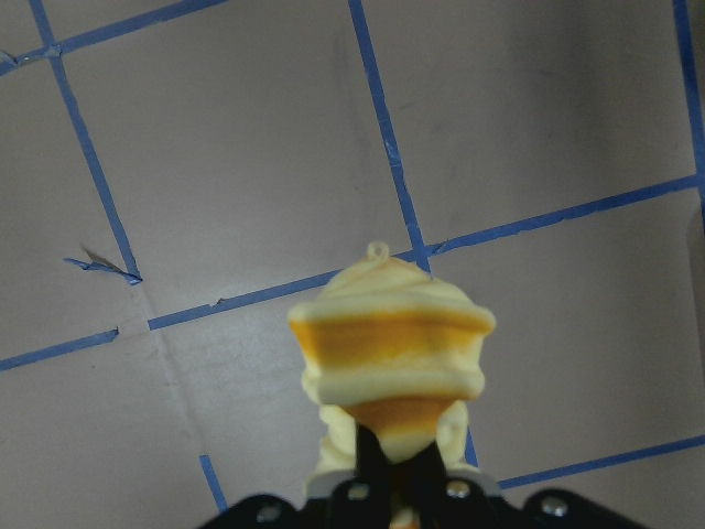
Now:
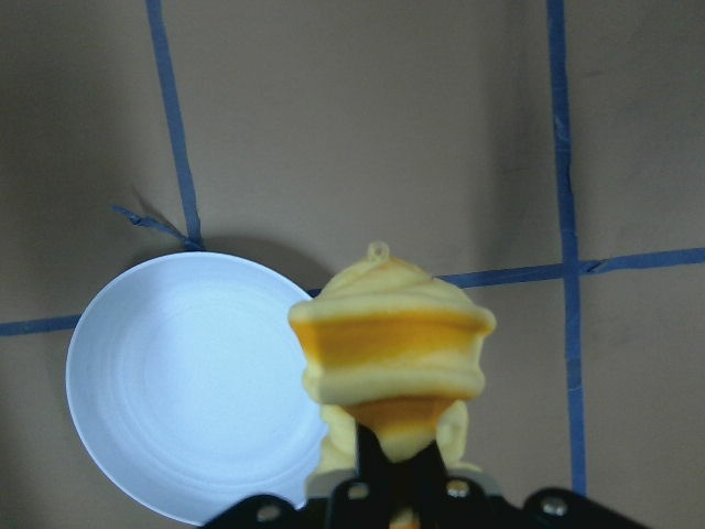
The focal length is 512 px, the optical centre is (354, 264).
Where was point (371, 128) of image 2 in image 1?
[250, 170]
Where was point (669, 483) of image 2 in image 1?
[530, 404]
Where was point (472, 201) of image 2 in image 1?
[336, 213]
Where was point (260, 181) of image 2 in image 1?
[174, 222]
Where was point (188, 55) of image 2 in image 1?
[103, 137]
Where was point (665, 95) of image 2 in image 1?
[463, 113]
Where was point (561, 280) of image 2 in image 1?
[415, 262]
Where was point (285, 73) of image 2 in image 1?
[178, 139]
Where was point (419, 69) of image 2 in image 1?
[277, 122]
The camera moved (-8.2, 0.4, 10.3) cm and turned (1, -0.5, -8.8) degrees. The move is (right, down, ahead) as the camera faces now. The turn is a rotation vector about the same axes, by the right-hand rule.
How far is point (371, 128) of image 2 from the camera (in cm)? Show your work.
Same point in image 1: (250, 170)
Lens distortion: small
With the camera's turn undone = (250, 170) rotated by (-1, 0.5, 8.8) degrees = (270, 165)
Disparity in x = 270 - 371 = -101 px
Pixels from centre = 270 - 354 = -84 px
Depth = (focal length * move right - pixels from centre * move ahead) / disparity = (512 * (-8.2) - (-84) * 10.3) / (-101) = (-4198.4 - (-865.2)) / (-101) = -3333.2 / (-101) = 33.0 cm
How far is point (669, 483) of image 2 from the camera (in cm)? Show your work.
Same point in image 1: (530, 404)
Lens distortion: small
With the camera's turn undone = (530, 404) rotated by (-1, 0.5, 8.8) degrees = (512, 440)
Disparity in x = 512 - 669 = -157 px
Pixels from centre = 512 - 354 = 158 px
Depth = (focal length * move right - pixels from centre * move ahead) / disparity = (512 * (-8.2) - 158 * 10.3) / (-157) = (-4198.4 - 1627.4) / (-157) = -5825.8 / (-157) = 37.1 cm
